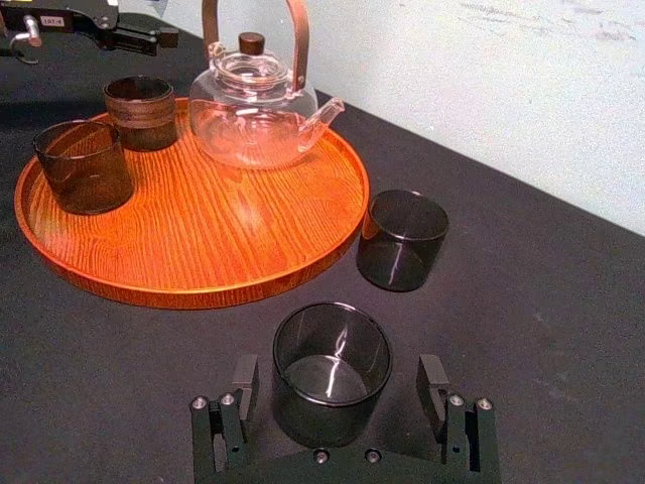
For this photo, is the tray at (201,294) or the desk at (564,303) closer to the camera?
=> The tray.
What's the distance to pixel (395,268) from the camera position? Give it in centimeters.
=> Approx. 31.1 cm.
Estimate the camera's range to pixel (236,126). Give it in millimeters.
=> Approx. 395 mm.
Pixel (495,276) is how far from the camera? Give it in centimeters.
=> Approx. 35.2 cm.
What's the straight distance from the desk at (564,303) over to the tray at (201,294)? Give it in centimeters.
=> Approx. 29.8 cm.
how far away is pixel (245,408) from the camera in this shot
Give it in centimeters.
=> Approx. 15.2 cm.
